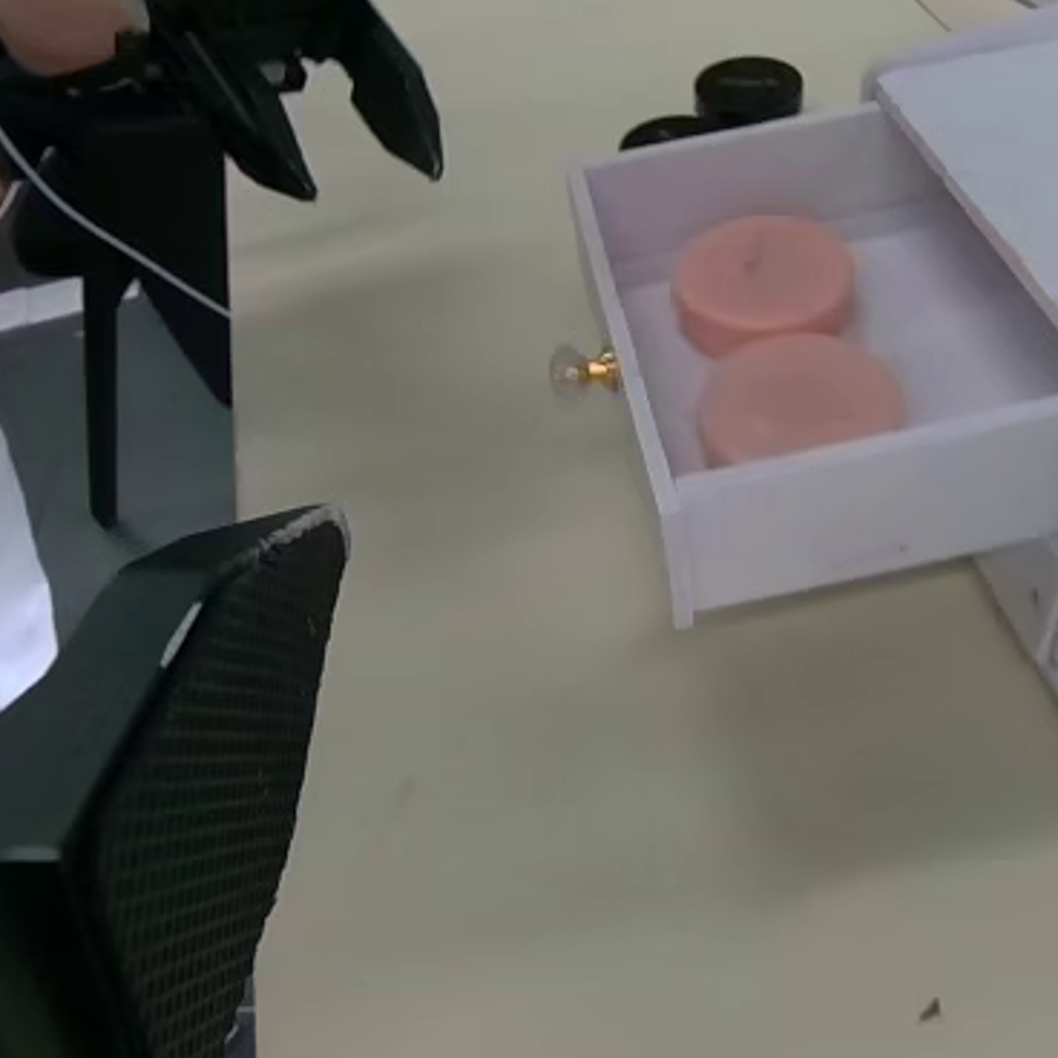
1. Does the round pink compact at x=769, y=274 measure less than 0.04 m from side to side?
No.
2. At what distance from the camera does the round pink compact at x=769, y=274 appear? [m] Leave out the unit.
0.338
